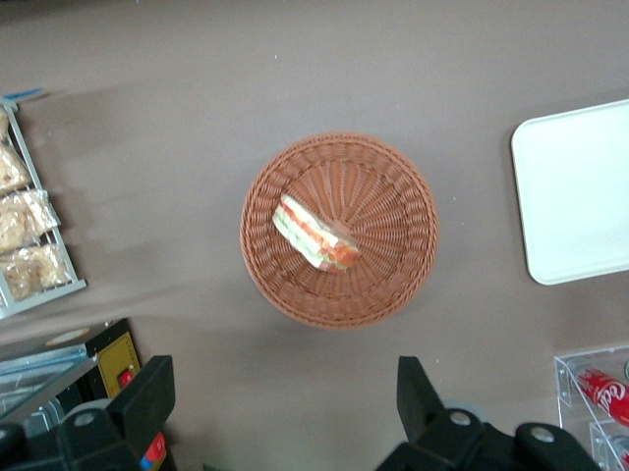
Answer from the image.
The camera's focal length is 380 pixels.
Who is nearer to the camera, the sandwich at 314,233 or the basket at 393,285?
Going with the sandwich.

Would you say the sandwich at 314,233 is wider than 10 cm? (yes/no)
No

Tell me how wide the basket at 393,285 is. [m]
It's about 0.291 m across.

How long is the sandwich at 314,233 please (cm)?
It's 14.2 cm long.

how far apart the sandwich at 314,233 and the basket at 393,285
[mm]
About 166 mm apart.

